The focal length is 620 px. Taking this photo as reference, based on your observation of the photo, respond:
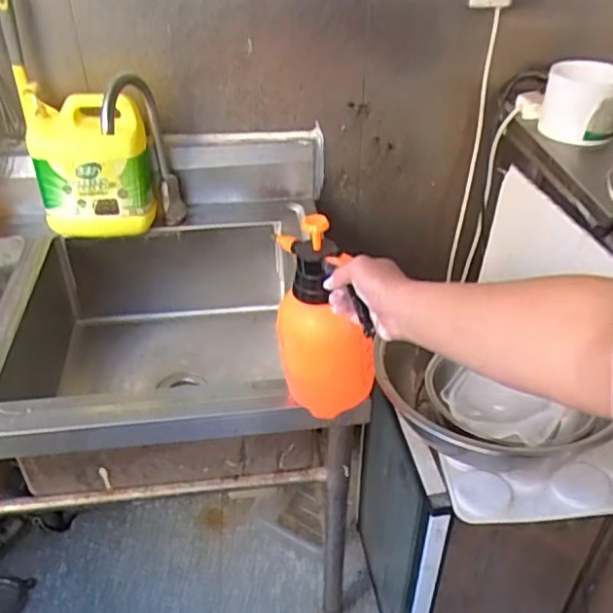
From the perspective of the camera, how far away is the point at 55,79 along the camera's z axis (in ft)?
4.290

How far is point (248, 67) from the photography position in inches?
52.19

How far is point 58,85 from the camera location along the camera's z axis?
1317 millimetres

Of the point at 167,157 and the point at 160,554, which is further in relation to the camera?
the point at 160,554

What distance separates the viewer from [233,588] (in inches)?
61.05

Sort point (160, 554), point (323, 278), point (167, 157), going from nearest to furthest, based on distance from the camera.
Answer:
point (323, 278) → point (167, 157) → point (160, 554)

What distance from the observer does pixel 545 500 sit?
88.9 cm

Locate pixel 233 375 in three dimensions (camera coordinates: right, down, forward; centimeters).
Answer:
(-16.9, 15.8, 142.2)

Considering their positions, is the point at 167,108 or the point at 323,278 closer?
the point at 323,278

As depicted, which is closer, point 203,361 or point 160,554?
point 203,361

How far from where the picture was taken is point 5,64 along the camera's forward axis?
1232mm

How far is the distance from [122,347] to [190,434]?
0.583 m

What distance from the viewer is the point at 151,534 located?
1.671m

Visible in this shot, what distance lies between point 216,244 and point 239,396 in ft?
1.850

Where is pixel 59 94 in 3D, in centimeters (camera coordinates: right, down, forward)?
(-53.3, -45.7, 133.3)

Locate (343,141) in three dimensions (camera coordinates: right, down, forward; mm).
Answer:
(89, -390, 1459)

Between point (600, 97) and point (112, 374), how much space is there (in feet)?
3.837

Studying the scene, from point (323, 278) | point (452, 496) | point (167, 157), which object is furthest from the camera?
point (167, 157)

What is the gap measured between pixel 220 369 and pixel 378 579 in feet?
1.928

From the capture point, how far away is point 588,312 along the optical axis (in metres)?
0.440

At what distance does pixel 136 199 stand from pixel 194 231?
156 millimetres

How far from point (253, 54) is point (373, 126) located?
320 millimetres

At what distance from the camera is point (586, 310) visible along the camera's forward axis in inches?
17.44
